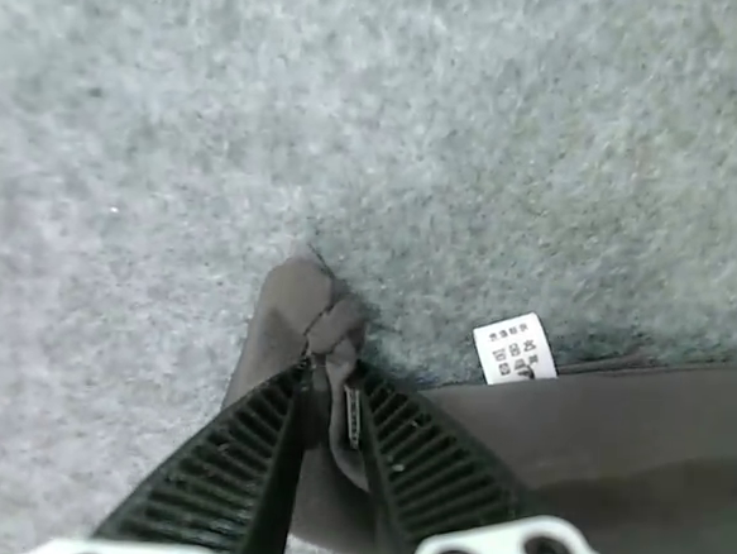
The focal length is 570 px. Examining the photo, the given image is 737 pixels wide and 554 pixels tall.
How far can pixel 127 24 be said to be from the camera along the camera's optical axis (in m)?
0.103

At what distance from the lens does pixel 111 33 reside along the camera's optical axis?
0.104m

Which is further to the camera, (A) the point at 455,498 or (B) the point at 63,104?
(B) the point at 63,104

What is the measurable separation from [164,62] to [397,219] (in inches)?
2.06

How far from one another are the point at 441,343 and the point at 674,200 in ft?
0.183

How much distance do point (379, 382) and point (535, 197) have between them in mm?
49

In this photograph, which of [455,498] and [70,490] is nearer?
[455,498]

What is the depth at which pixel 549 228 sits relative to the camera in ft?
0.391

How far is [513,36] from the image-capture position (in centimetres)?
10.7

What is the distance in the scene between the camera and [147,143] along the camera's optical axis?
110mm

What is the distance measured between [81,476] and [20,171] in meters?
0.071

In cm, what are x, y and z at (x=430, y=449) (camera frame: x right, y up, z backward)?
(1.0, -2.9, -9.7)

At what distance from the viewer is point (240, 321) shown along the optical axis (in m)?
0.123

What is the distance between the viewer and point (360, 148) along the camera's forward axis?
11.2 cm

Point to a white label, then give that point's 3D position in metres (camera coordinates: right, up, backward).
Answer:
[516, 348], at (0.033, -0.016, -0.127)

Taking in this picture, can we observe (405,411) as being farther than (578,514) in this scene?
No

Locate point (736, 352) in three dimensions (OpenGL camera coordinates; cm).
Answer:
(8.2, -1.7, -13.0)

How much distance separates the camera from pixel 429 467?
0.093 m
